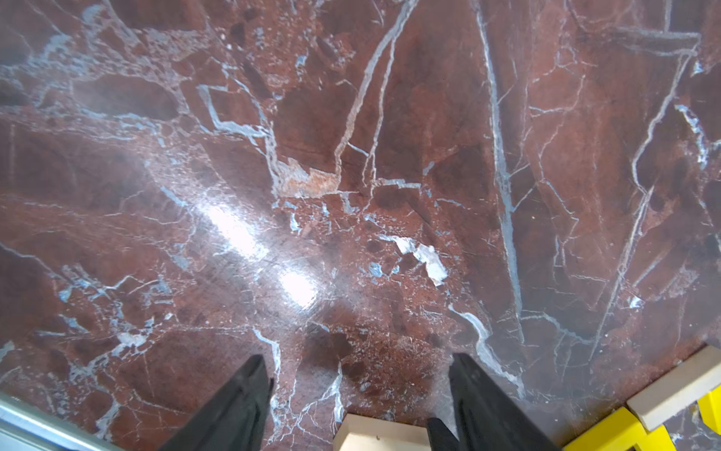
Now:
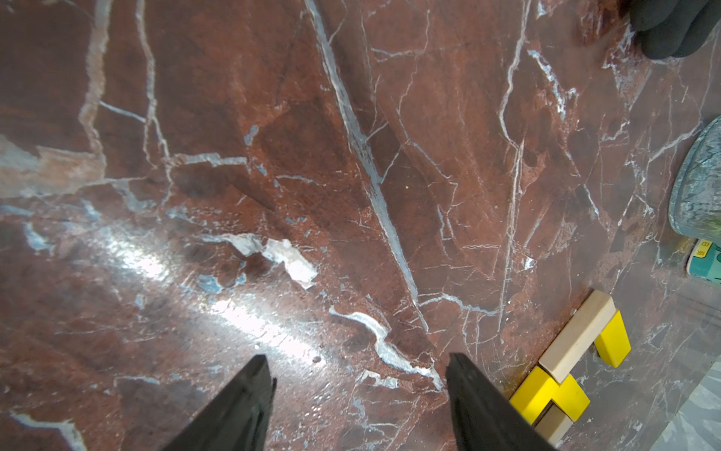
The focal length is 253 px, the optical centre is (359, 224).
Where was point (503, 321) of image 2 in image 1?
[596, 352]
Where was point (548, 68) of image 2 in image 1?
[694, 121]
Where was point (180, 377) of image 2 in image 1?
[341, 330]
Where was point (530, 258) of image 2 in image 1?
[637, 298]
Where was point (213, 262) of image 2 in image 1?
[382, 254]
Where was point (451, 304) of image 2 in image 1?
[550, 324]
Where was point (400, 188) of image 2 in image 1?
[527, 217]
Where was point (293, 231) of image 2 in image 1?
[438, 240]
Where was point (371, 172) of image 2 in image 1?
[506, 202]
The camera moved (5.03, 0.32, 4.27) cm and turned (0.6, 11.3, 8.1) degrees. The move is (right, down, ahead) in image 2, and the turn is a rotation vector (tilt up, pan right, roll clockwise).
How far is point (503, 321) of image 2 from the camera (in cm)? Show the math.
In image 1: (596, 352)
Lens distortion: small, but non-square pixels can throw off triangulation
Depth ≈ 20.8 cm
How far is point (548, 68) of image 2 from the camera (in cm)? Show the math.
In image 1: (694, 121)
Lens distortion: small, but non-square pixels can throw off triangulation
Depth ≈ 15.5 cm
